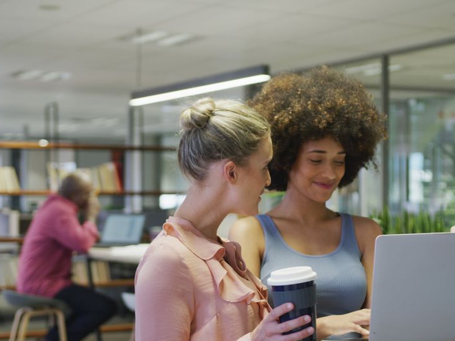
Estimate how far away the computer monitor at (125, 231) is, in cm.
643.0
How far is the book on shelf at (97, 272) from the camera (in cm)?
679.7
